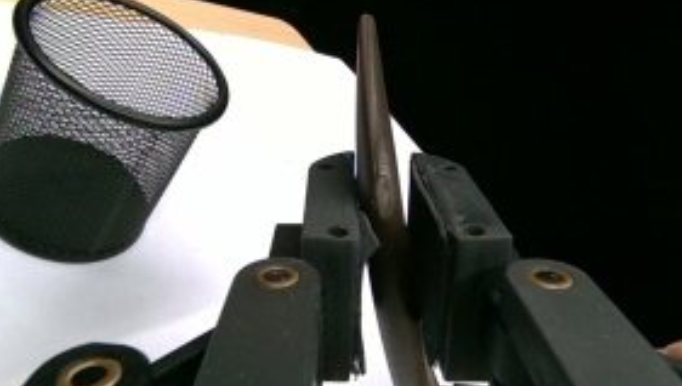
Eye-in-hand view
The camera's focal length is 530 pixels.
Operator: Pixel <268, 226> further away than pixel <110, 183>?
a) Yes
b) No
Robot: a) Yes
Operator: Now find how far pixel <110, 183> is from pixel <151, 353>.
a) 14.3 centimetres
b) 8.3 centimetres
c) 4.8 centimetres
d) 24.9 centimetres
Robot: b) 8.3 centimetres
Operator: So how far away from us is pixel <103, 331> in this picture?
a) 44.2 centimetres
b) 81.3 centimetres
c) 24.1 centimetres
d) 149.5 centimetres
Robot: c) 24.1 centimetres
